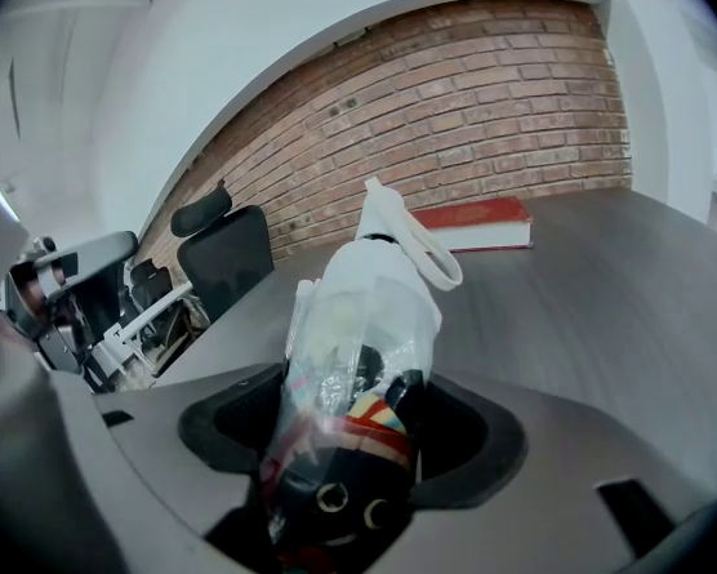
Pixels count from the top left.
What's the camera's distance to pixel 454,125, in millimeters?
About 482 millimeters.

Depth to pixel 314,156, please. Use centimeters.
67.0 centimeters or so.

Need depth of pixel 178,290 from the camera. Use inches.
Roughly 55.5 inches from the viewpoint.

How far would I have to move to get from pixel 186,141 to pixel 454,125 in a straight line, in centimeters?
I'd say 120.1 centimeters.

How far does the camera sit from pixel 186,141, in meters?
Estimated at 0.611 meters.

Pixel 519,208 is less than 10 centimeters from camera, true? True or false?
False.

